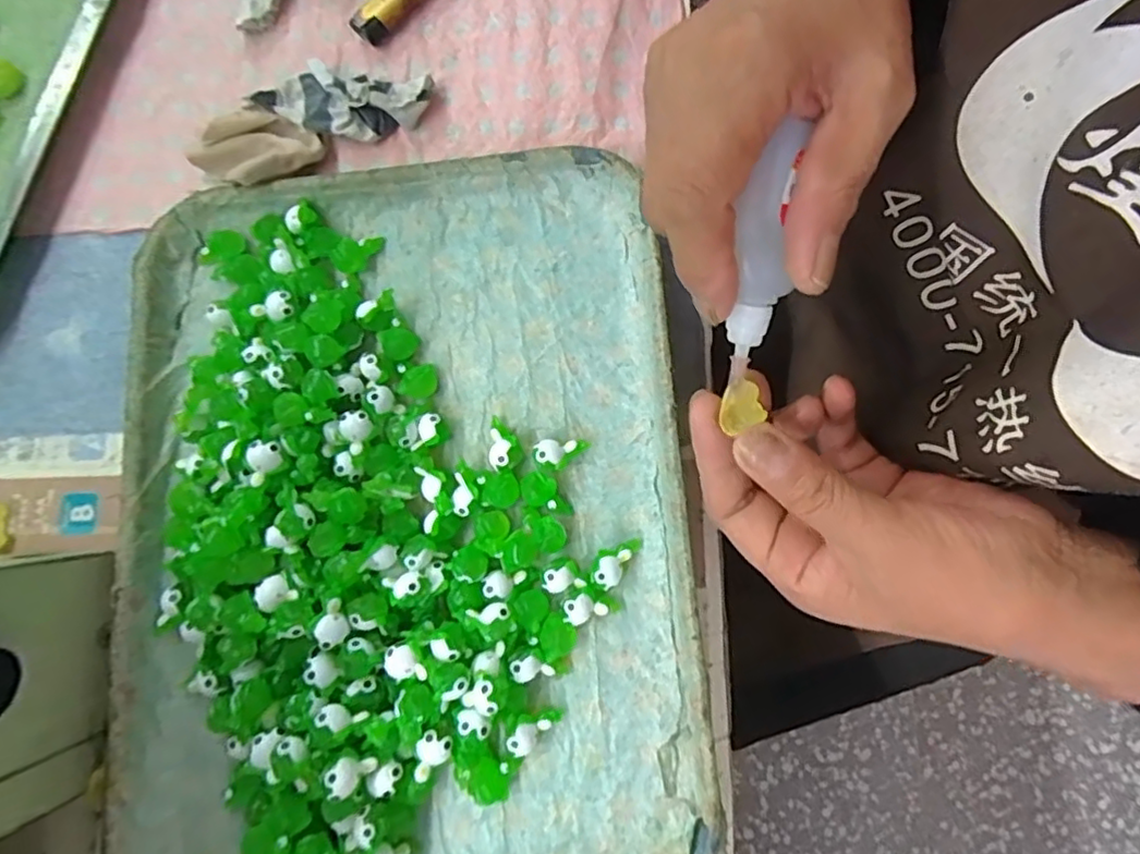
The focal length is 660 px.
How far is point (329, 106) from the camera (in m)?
0.337
